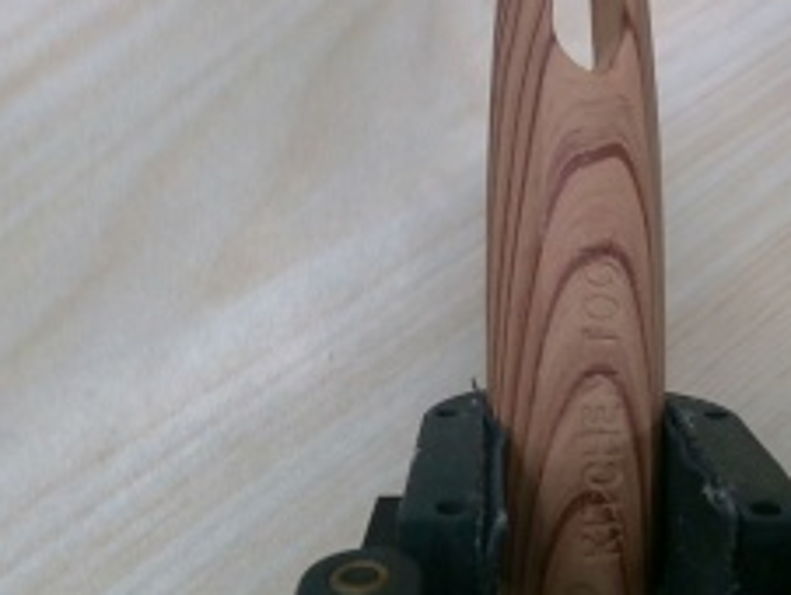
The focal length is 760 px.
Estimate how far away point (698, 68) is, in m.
0.134
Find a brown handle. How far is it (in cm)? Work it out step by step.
Pixel: (572, 141)
Edges: (491, 393), (659, 393)
Size in the image = 659 - 491 = 168 px
Real size ~ 2.0 cm
Depth = focal length * real size / size in the image = 760 * 2.0 / 168 = 9.0 cm
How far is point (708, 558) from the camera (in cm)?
7.6
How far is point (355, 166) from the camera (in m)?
0.130
